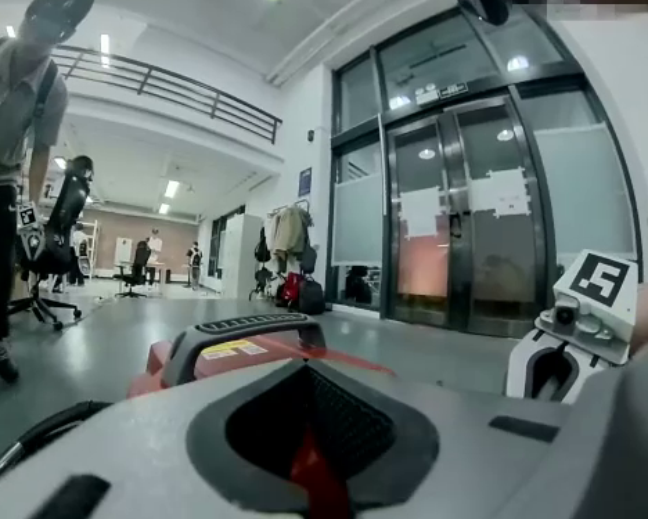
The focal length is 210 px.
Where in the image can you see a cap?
(61, 7)

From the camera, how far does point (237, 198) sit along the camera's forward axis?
5.235 meters

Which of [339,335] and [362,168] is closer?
[339,335]

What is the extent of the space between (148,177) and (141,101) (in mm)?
2438

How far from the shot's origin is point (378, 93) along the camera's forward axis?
2649 mm

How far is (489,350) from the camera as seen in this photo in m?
1.282

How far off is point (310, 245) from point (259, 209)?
217.5 centimetres

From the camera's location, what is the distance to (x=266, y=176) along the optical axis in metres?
4.072

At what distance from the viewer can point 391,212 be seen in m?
2.570

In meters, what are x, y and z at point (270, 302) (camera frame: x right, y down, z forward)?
(-0.858, 0.702, 3.278)

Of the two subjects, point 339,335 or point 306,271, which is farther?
point 306,271

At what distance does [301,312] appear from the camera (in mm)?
2525

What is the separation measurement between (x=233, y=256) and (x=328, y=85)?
3.835m

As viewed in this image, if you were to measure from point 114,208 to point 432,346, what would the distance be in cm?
884.6

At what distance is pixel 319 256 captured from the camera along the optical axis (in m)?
3.119

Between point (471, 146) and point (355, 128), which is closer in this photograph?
point (471, 146)

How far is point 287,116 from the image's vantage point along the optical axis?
3792 millimetres

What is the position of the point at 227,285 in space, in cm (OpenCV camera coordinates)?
(-192.9, 53.9, 392.4)
